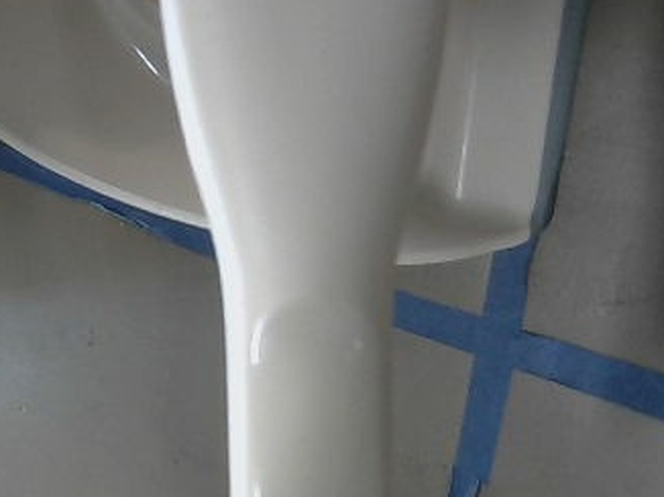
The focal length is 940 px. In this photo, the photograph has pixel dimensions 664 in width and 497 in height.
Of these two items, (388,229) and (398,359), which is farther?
(398,359)

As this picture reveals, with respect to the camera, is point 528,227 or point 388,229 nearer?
point 388,229

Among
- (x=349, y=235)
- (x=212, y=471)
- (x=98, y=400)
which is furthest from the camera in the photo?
(x=98, y=400)

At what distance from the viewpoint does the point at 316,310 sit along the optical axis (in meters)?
0.123

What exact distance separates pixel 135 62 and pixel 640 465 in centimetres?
15.5

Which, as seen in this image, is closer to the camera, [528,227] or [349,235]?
[349,235]

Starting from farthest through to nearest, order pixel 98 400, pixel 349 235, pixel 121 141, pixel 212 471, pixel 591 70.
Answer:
pixel 98 400 > pixel 212 471 > pixel 121 141 > pixel 591 70 > pixel 349 235

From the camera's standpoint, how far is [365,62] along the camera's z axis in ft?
0.395

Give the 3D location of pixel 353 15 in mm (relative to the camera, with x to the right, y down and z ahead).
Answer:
(2, -29, 119)

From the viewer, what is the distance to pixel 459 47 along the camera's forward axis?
0.702 feet

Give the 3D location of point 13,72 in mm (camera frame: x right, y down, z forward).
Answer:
(-78, -43, 228)

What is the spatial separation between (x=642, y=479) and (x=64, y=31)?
0.175 meters

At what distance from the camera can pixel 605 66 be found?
0.649 feet

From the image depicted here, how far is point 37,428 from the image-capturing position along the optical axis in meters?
0.354

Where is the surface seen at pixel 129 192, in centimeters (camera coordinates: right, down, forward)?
(-4.7, -1.3, 21.6)

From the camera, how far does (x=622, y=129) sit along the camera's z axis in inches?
7.83

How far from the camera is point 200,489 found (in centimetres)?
30.3

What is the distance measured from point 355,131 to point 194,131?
0.86 inches

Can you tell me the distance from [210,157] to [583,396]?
4.92 inches

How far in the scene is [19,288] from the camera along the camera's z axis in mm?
342

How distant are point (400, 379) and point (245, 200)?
0.432ft

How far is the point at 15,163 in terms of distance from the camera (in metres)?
0.327

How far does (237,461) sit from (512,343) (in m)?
0.112
